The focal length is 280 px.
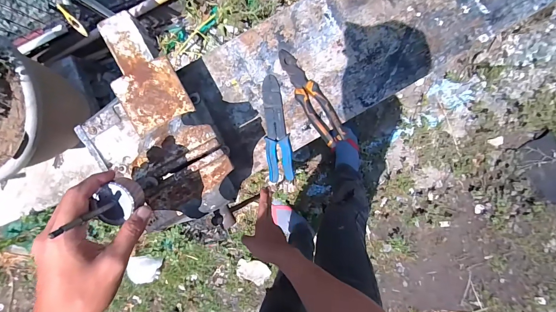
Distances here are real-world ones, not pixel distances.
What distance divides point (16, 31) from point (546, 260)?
2677 millimetres

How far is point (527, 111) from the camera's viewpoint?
3.740 feet

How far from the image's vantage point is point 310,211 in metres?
1.223

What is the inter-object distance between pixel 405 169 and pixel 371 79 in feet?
2.339

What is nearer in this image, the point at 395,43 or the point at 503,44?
the point at 395,43

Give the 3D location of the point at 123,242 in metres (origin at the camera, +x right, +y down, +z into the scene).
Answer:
(-0.166, 0.093, 0.293)

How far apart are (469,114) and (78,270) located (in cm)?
137.0

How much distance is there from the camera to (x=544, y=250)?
1219 mm

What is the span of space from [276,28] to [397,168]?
0.858m

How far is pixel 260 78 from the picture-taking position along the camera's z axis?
0.614 meters

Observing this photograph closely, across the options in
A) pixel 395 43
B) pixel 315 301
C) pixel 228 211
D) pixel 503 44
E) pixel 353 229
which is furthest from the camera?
pixel 503 44

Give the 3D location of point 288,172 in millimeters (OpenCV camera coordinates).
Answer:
(21, 36, 607)

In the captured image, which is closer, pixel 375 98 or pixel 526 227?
pixel 375 98

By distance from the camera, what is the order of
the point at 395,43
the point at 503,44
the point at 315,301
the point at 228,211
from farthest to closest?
1. the point at 503,44
2. the point at 395,43
3. the point at 228,211
4. the point at 315,301

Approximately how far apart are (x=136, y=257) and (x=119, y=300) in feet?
0.890

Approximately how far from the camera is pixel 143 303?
1321 mm

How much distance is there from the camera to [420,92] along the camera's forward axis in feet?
3.823

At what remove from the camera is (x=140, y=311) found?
1.332 meters

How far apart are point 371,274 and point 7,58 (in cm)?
100.9

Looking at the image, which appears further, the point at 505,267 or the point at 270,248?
the point at 505,267

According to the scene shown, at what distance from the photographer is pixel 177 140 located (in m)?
0.438

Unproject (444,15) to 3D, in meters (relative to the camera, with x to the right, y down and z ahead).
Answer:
(0.361, -0.306, 0.621)

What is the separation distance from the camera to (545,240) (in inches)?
48.06
